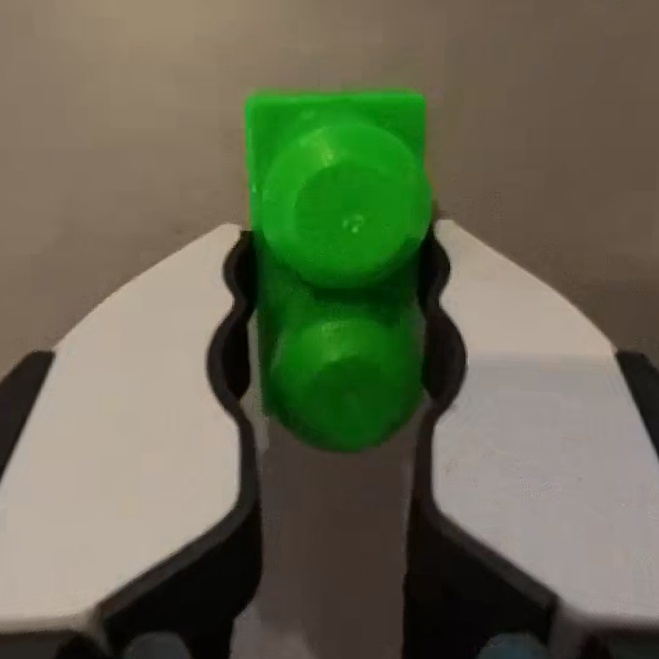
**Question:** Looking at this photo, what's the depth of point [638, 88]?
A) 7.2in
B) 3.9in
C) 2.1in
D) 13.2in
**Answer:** A

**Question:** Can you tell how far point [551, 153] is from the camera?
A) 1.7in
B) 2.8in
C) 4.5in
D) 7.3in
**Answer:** D

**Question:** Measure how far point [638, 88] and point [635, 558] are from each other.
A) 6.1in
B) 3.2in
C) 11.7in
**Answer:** A

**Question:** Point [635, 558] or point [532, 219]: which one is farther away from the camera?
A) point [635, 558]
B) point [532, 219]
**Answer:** B

